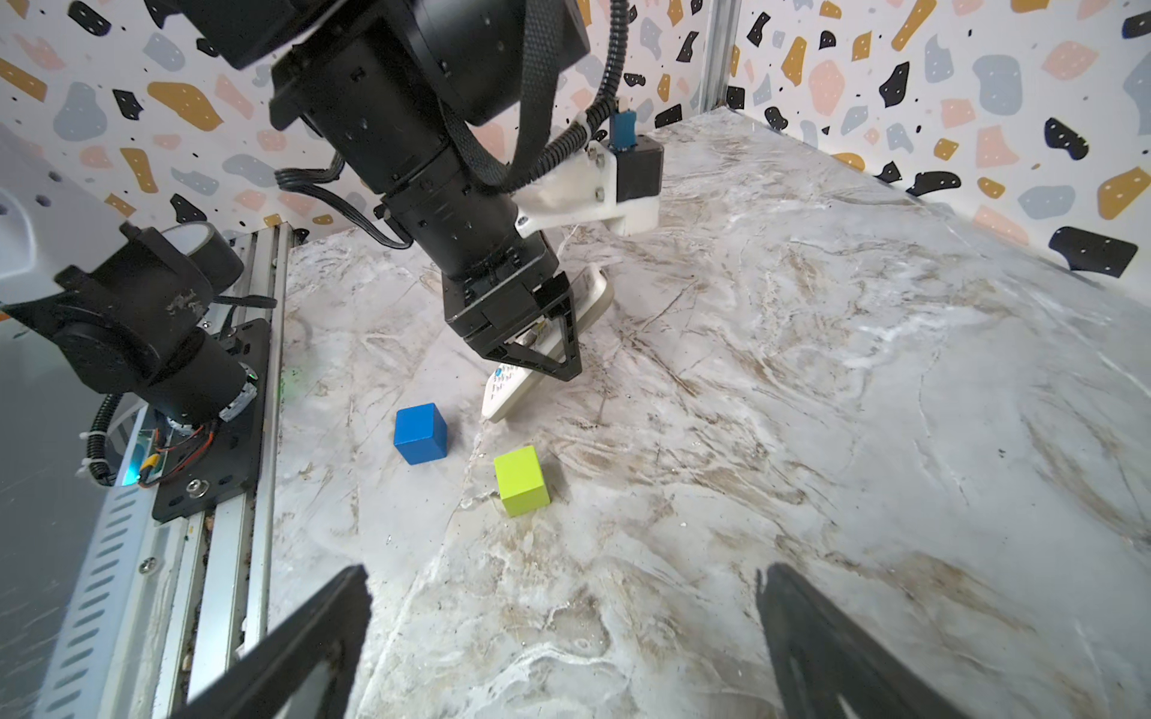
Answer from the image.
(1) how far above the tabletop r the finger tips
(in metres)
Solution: Approx. 0.174 metres.
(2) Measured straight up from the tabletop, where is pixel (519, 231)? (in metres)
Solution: Approx. 0.154 metres.
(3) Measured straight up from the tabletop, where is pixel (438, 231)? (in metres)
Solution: Approx. 0.168 metres.
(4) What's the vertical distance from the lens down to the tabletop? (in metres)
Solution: Approx. 0.277 metres.
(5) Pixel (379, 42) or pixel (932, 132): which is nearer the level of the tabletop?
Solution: Pixel (932, 132).
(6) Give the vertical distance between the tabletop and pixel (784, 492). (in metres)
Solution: Approx. 0.000 metres.
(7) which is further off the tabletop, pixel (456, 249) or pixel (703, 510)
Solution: Pixel (456, 249).
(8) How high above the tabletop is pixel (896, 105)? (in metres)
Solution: Approx. 0.061 metres.
